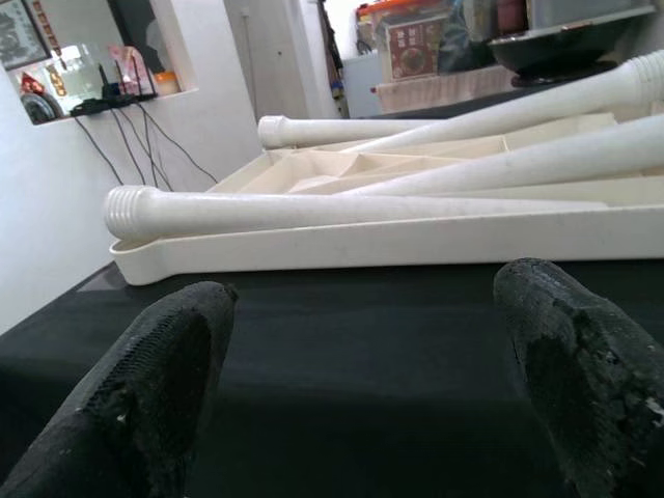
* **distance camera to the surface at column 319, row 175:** 53.7 centimeters.
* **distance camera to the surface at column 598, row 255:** 23.2 centimeters.
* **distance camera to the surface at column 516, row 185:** 27.9 centimeters.
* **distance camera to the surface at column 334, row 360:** 21.7 centimeters.
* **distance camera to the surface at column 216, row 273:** 33.4 centimeters.
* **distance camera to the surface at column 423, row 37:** 147.3 centimeters.
